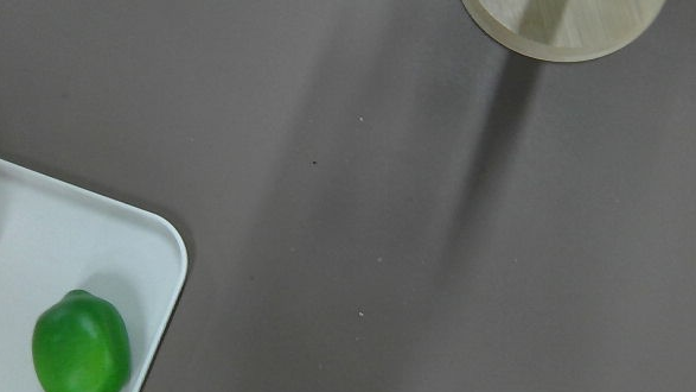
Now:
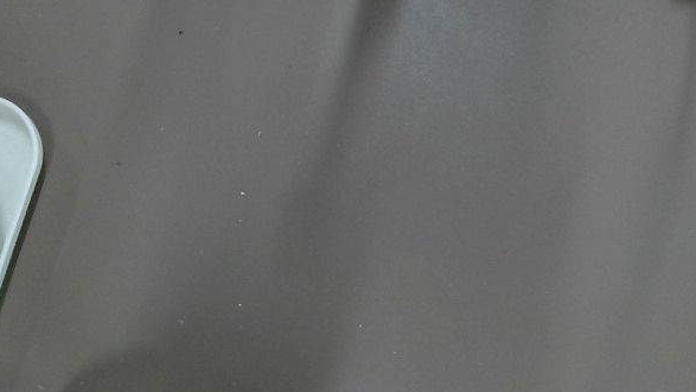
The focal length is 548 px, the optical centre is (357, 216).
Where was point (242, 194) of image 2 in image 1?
[361, 314]
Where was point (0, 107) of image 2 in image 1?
[152, 221]
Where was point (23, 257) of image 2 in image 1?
[160, 356]
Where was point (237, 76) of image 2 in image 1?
[363, 205]
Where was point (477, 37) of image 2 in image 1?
[585, 184]
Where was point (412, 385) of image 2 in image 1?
out of view
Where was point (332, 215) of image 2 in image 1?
[442, 341]
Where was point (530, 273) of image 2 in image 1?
out of view
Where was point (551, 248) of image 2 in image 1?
[650, 391]
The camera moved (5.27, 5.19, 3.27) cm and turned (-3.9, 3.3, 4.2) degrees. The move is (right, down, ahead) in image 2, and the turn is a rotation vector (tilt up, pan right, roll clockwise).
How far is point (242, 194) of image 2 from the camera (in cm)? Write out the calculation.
Match in image 1: (361, 314)
Lens distortion: small
With the camera's turn undone = (361, 314) rotated by (3.9, -3.3, -4.2) degrees = (335, 277)
Disparity in x = 335 − 242 = 93 px
Pixels from centre = 335 − 357 = -22 px
Depth = (focal length × move right − pixels from centre × move ahead) ÷ disparity = (548 × 5.27 − (-22) × 3.27) ÷ 93 = (2887.96 − (-71.94)) ÷ 93 = 2959.9 ÷ 93 = 31.8 cm
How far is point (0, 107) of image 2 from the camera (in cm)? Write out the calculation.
Match in image 1: (152, 221)
Lens distortion: small
With the camera's turn undone = (152, 221) rotated by (3.9, -3.3, -4.2) degrees = (115, 200)
Disparity in x = 115 − 0 = 115 px
Pixels from centre = 115 − 357 = -242 px
Depth = (focal length × move right − pixels from centre × move ahead) ÷ disparity = (548 × 5.27 − (-242) × 3.27) ÷ 115 = (2887.96 − (-791.34)) ÷ 115 = 3679.3 ÷ 115 = 32.0 cm
